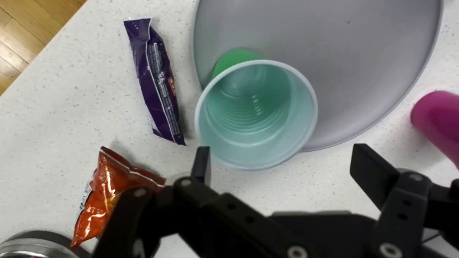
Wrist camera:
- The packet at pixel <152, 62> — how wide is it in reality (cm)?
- About 3.6 cm.
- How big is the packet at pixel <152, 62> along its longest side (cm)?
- About 13.4 cm.
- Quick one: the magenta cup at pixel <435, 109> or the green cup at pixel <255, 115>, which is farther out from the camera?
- The magenta cup.
